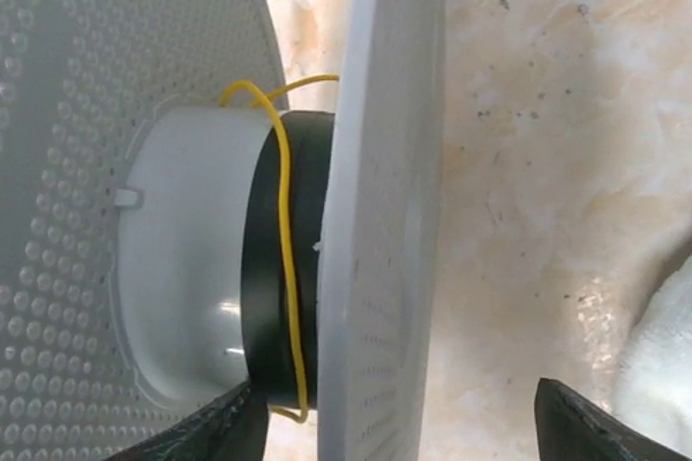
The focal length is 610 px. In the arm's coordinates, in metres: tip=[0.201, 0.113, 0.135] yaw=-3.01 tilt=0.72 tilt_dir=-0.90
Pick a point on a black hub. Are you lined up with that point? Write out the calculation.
Black hub: at (269, 319)
Where the gripper would land if lowered straight down: (524, 284)
Error right in the picture ≈ -0.021 m
Error up in the picture ≈ 0.021 m (measured parallel to the ground, though from here the point appears below the landing spot)
Picture right, in the arm's axes = (cos(yaw), sin(yaw)) = (cos(-3.01), sin(-3.01)) = (-0.991, -0.131)
Picture up, in the arm's axes = (-sin(yaw), cos(yaw)) = (0.131, -0.991)
Move = error right × picture right + error up × picture up = -0.021 × (-0.991, -0.131) + 0.021 × (0.131, -0.991) = (0.024, -0.018) m
New position = tip + move = (0.201, 0.113) + (0.024, -0.018) = (0.225, 0.095) m
Distance to move = √(0.024² + (-0.018)²) = 0.030 m
Lined up (within 0.02 m)? 0.030 ≥ 0.02, so no
